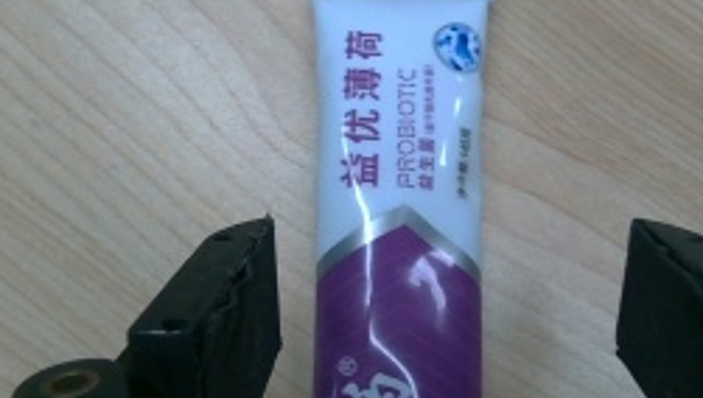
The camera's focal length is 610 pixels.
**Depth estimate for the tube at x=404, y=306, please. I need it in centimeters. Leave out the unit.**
12

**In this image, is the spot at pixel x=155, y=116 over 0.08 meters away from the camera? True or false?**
true

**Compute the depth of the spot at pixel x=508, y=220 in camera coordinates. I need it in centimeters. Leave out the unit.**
14

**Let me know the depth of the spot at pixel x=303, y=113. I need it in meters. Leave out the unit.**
0.15

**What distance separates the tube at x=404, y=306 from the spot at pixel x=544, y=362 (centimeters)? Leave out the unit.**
4

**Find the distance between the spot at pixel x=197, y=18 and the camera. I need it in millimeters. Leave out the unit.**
160

